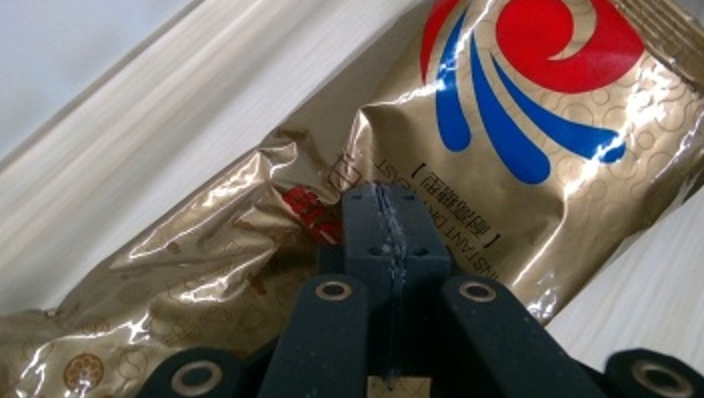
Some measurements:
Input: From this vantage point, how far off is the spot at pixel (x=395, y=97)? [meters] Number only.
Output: 0.091
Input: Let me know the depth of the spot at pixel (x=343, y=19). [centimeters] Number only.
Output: 14.3
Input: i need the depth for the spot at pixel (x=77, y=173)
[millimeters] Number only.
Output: 110
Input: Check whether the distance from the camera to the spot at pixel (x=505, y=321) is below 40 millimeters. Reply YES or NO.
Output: NO
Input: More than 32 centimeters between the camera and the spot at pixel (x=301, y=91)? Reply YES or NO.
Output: NO
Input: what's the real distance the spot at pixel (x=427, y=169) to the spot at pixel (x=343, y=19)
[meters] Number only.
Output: 0.076
